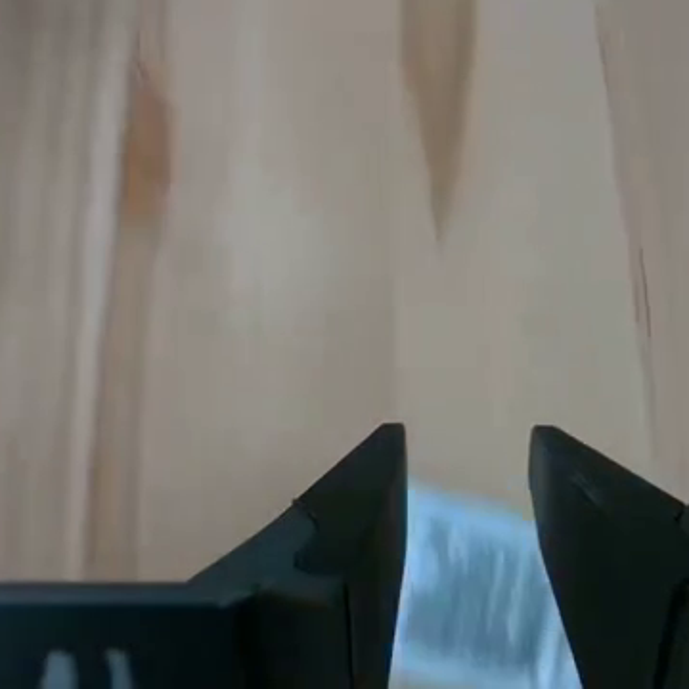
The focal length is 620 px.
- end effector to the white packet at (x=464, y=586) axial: 0.046 m
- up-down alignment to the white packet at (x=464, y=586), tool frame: down 0.067 m
